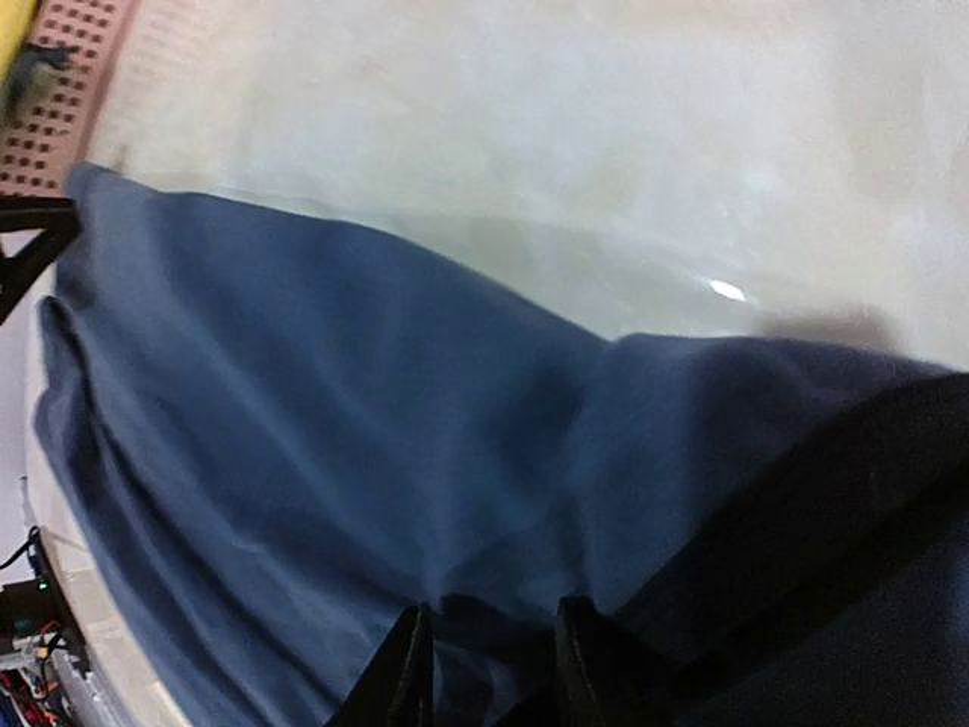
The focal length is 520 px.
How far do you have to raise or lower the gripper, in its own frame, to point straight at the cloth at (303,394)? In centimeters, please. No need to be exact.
Shift 2 cm up.
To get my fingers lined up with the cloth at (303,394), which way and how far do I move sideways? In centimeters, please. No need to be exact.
Something like 5 cm left.
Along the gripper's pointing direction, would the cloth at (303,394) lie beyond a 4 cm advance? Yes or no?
Yes
